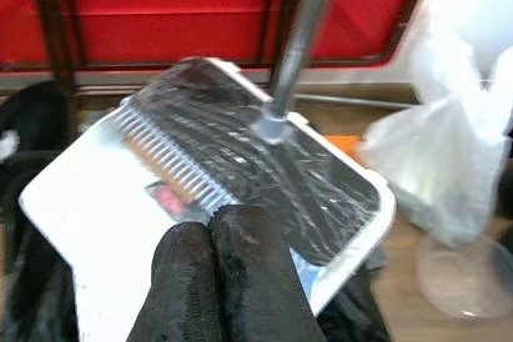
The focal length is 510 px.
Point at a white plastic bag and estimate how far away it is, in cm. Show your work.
Position in the image: (438, 151)
Endpoints: (412, 220), (471, 46)
Size in the image = √((471 − 412)² + (220 − 46)²) = 184 px
Actual size ≈ 34.5 cm
Depth = focal length × actual size ÷ size in the image = 510 × 34.5 ÷ 184 = 95.6 cm
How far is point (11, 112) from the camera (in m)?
1.087
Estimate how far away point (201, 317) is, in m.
0.066
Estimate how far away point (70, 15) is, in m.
0.889
